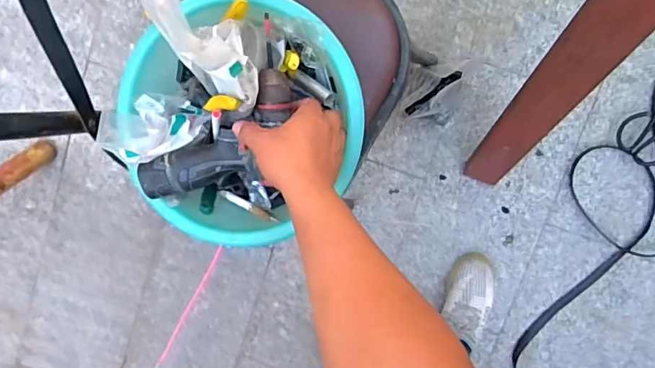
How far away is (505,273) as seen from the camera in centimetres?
113.7

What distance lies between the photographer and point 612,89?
1.076 m

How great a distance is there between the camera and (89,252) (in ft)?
4.247

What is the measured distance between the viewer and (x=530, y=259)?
113.0cm

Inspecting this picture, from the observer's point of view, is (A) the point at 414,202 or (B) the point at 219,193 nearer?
(B) the point at 219,193

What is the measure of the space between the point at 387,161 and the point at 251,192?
0.548 meters

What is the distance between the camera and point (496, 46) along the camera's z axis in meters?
1.083

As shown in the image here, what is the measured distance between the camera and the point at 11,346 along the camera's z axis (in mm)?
1373

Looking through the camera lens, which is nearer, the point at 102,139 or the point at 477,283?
the point at 102,139

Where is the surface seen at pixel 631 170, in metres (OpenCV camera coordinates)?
(0.692, -0.032, 1.060)

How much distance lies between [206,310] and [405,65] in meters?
0.866

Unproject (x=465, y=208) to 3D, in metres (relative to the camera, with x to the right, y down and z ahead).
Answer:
(0.328, 0.059, 1.131)

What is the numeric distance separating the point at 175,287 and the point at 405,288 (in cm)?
101.3

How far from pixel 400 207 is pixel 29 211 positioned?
968 millimetres

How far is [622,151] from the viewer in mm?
1062

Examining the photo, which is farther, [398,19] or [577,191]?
[577,191]

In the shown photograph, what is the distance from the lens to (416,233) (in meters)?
1.150

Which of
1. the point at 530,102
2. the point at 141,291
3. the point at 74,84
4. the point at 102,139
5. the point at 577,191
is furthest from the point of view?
the point at 141,291

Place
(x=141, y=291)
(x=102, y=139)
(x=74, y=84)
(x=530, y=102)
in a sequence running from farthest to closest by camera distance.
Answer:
1. (x=141, y=291)
2. (x=530, y=102)
3. (x=74, y=84)
4. (x=102, y=139)

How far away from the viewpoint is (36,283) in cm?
133.5

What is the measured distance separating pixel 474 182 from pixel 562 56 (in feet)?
1.660

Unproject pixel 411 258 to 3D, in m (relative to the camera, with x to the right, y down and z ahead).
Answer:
(0.205, 0.181, 1.160)

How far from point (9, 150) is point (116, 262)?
1.416 feet
